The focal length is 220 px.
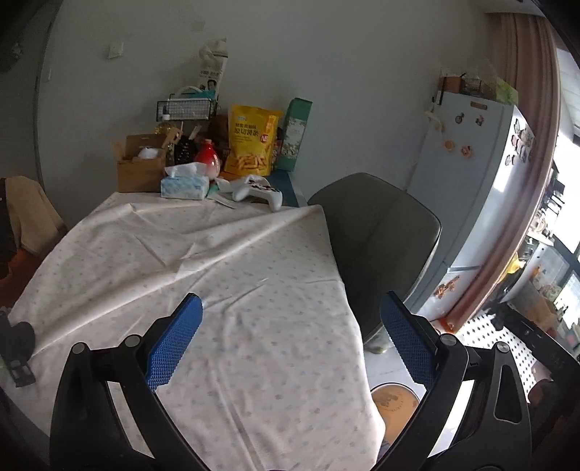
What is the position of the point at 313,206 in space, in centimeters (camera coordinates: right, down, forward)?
(7.0, -7.7, 67.5)

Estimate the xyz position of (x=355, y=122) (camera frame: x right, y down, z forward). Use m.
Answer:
(0.335, -0.557, 1.004)

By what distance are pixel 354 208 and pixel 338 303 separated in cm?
37.9

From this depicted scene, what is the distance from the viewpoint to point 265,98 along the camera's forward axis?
0.909 meters

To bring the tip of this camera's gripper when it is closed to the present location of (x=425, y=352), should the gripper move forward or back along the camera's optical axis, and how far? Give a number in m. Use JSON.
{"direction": "back", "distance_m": 0.067}

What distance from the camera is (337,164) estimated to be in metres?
1.118

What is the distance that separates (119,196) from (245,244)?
46.6 centimetres

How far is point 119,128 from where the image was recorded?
83.2cm

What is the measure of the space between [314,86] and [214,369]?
1.116 metres

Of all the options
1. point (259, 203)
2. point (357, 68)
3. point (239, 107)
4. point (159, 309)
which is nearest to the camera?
point (159, 309)

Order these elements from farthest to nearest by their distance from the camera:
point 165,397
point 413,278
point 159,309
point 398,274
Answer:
1. point 398,274
2. point 413,278
3. point 159,309
4. point 165,397

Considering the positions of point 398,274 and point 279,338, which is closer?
point 279,338

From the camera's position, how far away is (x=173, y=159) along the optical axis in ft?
2.620

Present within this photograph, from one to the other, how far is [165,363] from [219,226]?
0.450 meters

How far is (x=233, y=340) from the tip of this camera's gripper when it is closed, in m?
0.225

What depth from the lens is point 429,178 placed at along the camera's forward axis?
40.31 inches

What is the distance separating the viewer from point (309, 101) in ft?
2.829

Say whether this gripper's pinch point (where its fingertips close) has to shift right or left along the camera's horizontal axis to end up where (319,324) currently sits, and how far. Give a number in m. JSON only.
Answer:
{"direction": "right", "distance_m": 0.050}

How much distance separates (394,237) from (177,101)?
96.2cm

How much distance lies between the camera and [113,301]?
0.271 metres

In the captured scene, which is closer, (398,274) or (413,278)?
(413,278)

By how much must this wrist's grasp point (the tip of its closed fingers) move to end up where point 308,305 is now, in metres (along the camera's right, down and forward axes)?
(0.034, 0.098, 0.254)

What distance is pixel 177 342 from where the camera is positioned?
7.9 centimetres

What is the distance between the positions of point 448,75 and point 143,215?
1.545 metres

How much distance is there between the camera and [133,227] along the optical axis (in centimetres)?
44.8

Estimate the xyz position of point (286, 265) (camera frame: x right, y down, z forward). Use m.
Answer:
(-0.008, 0.070, 0.468)
